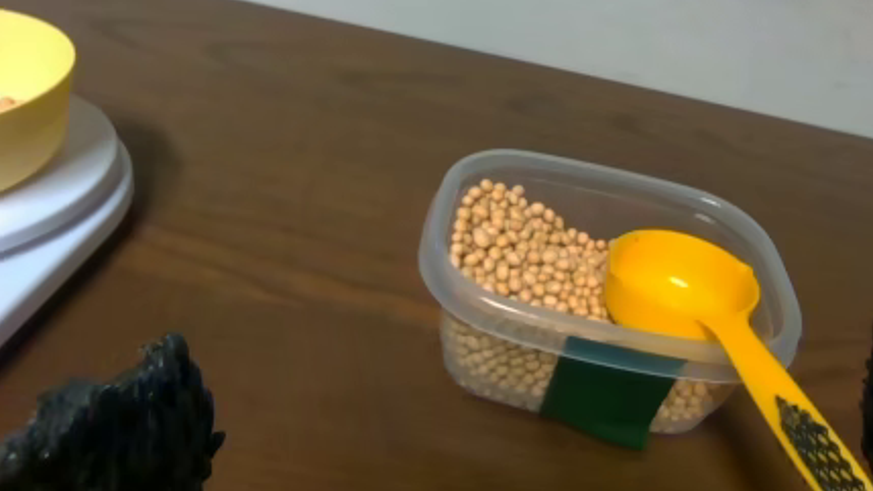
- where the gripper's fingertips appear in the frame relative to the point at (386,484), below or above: Above.
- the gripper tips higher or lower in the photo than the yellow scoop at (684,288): Lower.
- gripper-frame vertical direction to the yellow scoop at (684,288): Down.
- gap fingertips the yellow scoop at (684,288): 20.6 cm.
